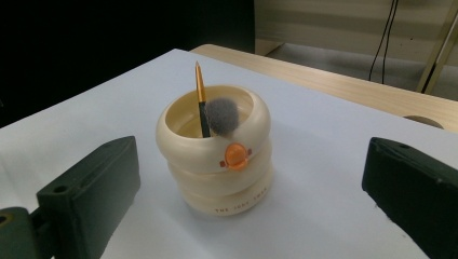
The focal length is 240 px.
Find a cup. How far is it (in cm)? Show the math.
Pixel: (223, 186)
Endpoints: (161, 153), (272, 148)
Span in pixels = √((272 - 161)² + (153 - 148)²) = 111 px
Real span ≈ 9.7 cm
Distance from the camera = focal length × real span / span in pixels = 240 × 9.7 / 111 = 21.0 cm
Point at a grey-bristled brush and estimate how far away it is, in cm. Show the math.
Pixel: (221, 112)
Endpoints: (218, 99), (227, 134)
Span in pixels = √((227 - 218)² + (134 - 99)²) = 36 px
Real span ≈ 2.4 cm
Distance from the camera = focal length × real span / span in pixels = 240 × 2.4 / 36 = 16.0 cm
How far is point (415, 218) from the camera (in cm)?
6.9
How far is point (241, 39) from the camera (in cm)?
130.7
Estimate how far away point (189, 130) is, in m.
0.244
